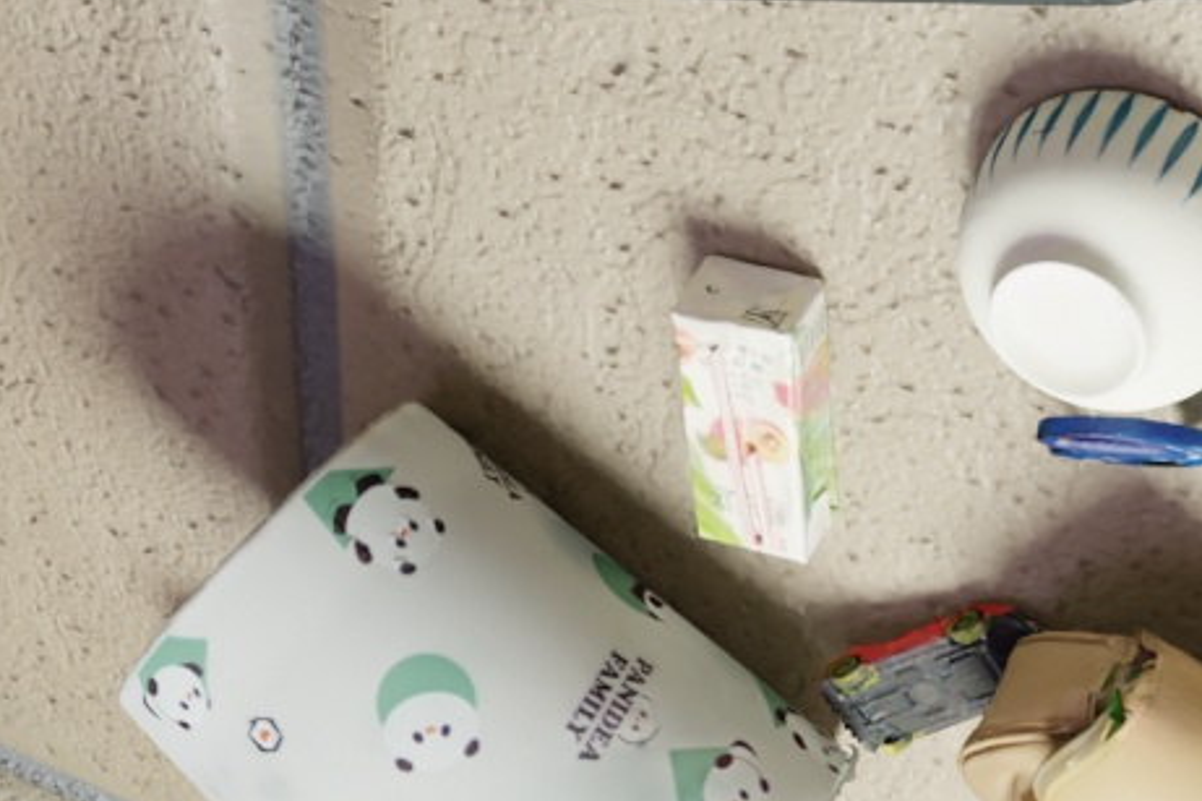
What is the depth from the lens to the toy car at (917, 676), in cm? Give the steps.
Edges: (825, 701), (1038, 625)
Physical span across the line of sight: about 9.8 cm
Apparent span = sqrt((1038 - 825)^2 + (701 - 625)^2) = 226 px
Focal length: about 2390 px
Depth = focal length * physical span / apparent span = 2390 * 9.8 / 226 = 103.6 cm
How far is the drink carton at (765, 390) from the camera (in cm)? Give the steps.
Edges: (745, 260), (761, 554)
Physical span across the line of sight: about 11.9 cm
Apparent span = sqrt((761 - 745)^2 + (554 - 260)^2) = 294 px
Depth = focal length * physical span / apparent span = 2390 * 11.9 / 294 = 96.7 cm
